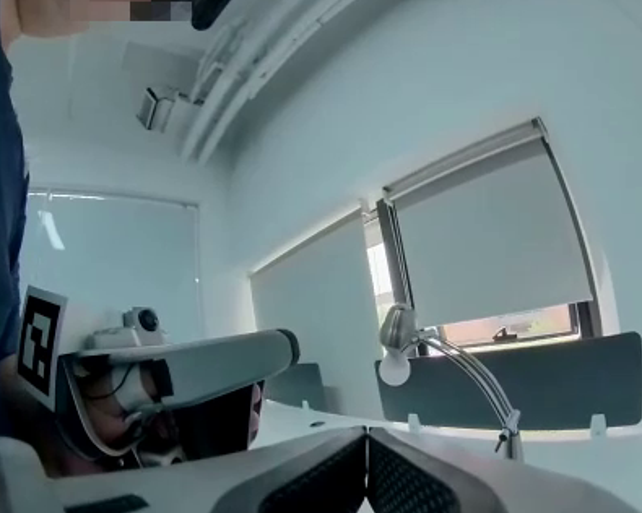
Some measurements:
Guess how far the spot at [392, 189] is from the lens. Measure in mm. 1158 millimeters
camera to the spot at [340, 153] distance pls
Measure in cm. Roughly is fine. 128 centimeters
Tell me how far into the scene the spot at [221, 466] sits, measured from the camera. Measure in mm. 63 millimeters
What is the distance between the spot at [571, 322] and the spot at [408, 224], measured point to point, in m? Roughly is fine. 0.89 meters
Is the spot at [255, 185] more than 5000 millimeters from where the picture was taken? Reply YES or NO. NO
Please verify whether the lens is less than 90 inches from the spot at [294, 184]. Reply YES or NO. YES
